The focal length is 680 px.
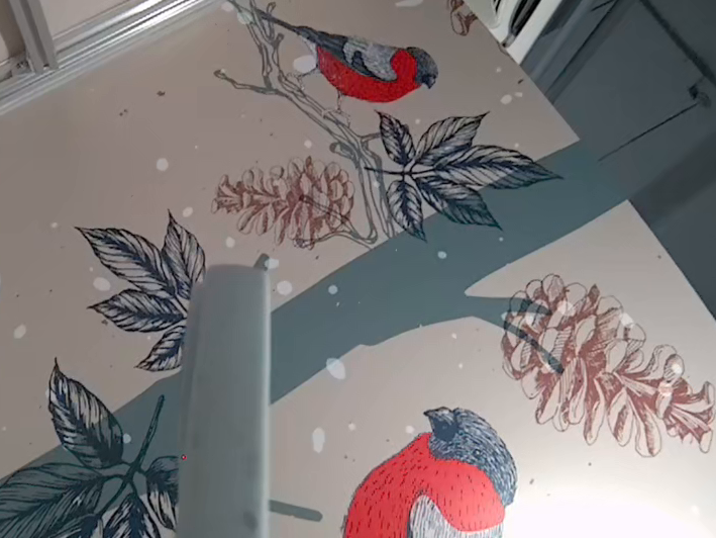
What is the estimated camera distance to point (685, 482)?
32.12 inches

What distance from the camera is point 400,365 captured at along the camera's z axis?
786mm

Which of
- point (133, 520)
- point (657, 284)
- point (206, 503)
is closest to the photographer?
point (206, 503)

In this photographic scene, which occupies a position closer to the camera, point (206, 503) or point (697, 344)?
point (206, 503)

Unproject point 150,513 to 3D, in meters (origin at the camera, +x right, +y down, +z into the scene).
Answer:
(-0.220, 0.242, 0.686)

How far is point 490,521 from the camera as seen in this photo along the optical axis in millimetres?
758

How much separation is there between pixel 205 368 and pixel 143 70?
860mm

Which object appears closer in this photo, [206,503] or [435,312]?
[206,503]

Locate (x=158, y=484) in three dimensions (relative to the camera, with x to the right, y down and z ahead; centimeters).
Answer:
(-21.5, 21.6, 69.6)

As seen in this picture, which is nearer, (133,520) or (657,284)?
(133,520)

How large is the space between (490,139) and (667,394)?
328 mm

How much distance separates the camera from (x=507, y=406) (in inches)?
31.36

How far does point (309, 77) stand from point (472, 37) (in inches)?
8.38

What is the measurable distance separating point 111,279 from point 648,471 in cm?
61.4

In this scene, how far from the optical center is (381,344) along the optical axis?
2.592 ft

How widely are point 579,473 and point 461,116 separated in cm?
40.6

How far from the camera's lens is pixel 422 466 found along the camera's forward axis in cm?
75.9

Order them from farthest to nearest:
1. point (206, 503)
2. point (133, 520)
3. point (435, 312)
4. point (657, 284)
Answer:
1. point (657, 284)
2. point (435, 312)
3. point (133, 520)
4. point (206, 503)

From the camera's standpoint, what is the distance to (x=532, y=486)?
0.78m

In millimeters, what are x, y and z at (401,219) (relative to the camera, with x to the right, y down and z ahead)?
(41, -53, 843)

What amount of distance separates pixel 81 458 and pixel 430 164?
0.52 metres

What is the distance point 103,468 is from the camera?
2.265 feet

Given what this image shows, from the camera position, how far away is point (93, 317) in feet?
2.42
